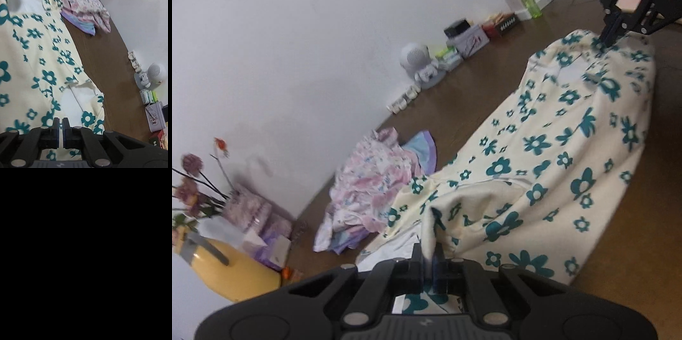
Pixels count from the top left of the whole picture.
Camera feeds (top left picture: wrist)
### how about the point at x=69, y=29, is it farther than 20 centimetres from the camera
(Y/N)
Y

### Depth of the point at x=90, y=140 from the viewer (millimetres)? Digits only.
78

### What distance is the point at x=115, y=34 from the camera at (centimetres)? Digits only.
63.6

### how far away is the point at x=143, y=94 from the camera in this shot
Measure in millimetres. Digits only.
532

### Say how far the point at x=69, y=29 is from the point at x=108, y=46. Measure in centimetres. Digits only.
18.6

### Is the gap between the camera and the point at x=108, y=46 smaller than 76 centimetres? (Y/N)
Y

